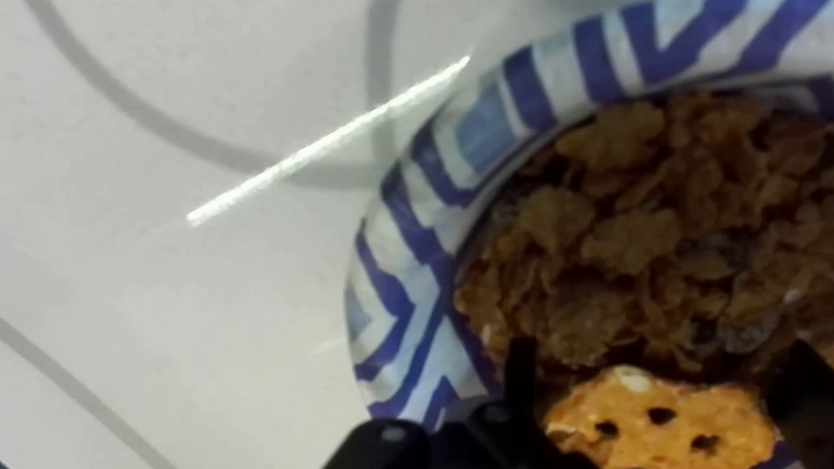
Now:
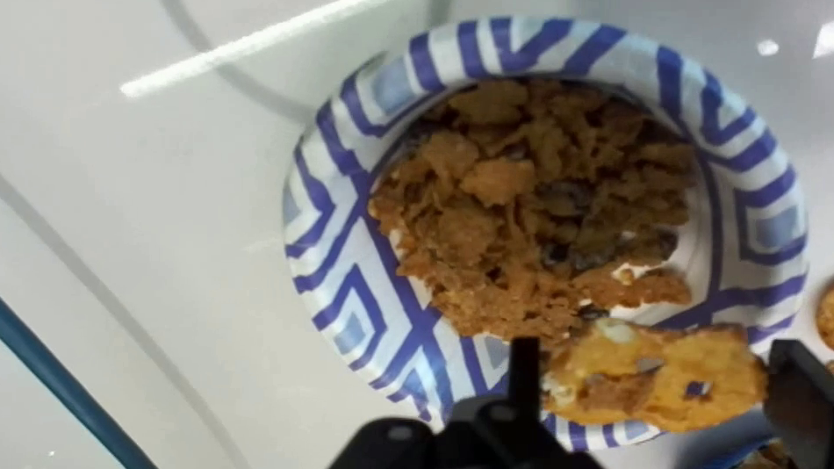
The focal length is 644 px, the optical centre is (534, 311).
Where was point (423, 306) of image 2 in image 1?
hidden
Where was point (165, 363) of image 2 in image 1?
out of view
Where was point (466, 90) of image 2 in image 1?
[580, 125]
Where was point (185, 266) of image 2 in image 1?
[237, 394]
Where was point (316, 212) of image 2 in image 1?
[390, 318]
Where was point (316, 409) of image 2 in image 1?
out of view
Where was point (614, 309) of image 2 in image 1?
hidden
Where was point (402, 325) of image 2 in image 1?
hidden
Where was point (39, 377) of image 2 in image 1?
out of view
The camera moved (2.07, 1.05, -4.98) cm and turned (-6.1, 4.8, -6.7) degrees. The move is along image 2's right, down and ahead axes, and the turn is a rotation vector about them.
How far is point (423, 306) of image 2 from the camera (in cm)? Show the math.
In image 1: hidden, so can't triangulate
Depth ≈ 22.5 cm
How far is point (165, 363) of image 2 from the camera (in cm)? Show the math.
In image 1: out of view, so can't triangulate
Depth ≈ 29.5 cm
